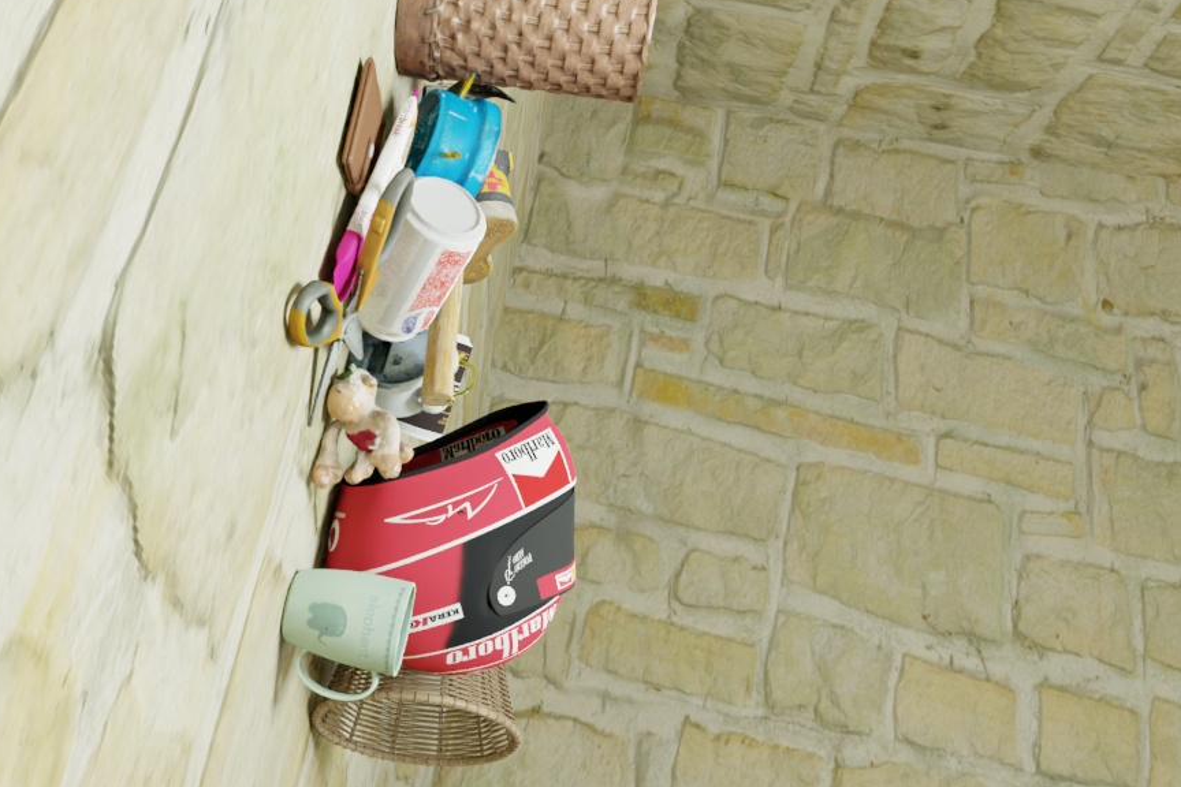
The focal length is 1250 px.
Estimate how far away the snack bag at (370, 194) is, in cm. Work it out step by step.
Edge pixels: (418, 91), (335, 292)
Physical span ≈ 17.6 cm
Span in pixels = √((418 − 335)² + (292 − 91)²) = 217 px
Depth = focal length × physical span / span in pixels = 1250 × 17.6 / 217 = 101.4 cm
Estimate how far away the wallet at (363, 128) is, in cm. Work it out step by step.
Edge pixels: (374, 64), (345, 191)
Physical span ≈ 10.3 cm
Span in pixels = √((374 − 345)² + (191 − 64)²) = 130 px
Depth = focal length × physical span / span in pixels = 1250 × 10.3 / 130 = 99.0 cm
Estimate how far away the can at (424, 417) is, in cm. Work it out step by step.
Edge pixels: (469, 338), (411, 443)
Physical span ≈ 14.0 cm
Span in pixels = √((469 − 411)² + (443 − 338)²) = 120 px
Depth = focal length × physical span / span in pixels = 1250 × 14.0 / 120 = 145.8 cm
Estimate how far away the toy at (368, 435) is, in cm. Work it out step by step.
Edge pixels: (352, 366), (353, 485)
Physical span ≈ 10.2 cm
Span in pixels = √((353 − 352)² + (485 − 366)²) = 119 px
Depth = focal length × physical span / span in pixels = 1250 × 10.2 / 119 = 107.1 cm
